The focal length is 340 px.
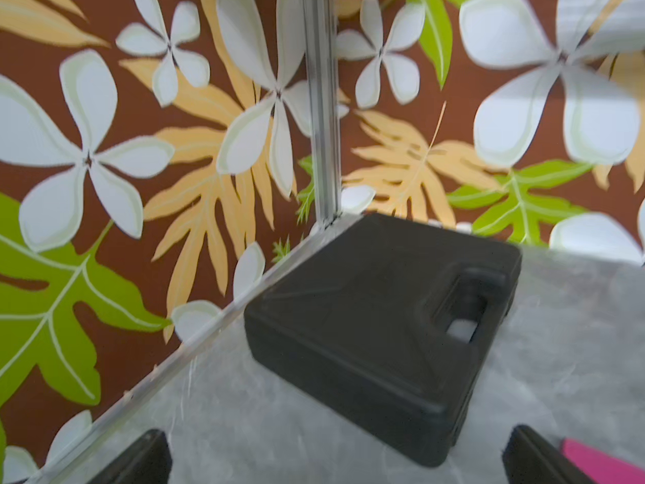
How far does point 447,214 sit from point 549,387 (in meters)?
0.314

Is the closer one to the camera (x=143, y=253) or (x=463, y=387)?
(x=463, y=387)

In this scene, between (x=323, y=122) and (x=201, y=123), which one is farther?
(x=323, y=122)

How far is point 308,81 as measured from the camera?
1.740 feet

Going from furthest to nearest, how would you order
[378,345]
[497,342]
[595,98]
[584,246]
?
[584,246], [595,98], [497,342], [378,345]

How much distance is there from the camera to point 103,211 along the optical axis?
302 millimetres

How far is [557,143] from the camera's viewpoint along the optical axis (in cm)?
44.0

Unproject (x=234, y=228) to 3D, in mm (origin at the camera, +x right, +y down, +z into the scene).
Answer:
(-112, -16, 445)

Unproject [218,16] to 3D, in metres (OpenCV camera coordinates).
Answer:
(-0.106, -0.218, 0.368)

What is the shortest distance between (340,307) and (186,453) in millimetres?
155

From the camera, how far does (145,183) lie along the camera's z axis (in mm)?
330

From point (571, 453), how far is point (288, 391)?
0.692 feet

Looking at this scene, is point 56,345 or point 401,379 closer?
point 401,379

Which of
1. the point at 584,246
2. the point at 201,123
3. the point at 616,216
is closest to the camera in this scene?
the point at 201,123

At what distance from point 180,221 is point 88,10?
17.7 cm

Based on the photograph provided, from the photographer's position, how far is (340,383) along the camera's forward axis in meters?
0.246

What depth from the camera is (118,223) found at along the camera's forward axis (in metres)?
0.314

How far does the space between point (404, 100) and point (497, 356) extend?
1.182ft

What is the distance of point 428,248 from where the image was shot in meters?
0.353

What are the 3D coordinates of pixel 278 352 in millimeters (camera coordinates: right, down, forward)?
(-36, 86, 284)

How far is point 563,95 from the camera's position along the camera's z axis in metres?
0.418

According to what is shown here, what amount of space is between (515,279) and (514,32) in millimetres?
290

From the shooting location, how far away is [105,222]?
304mm
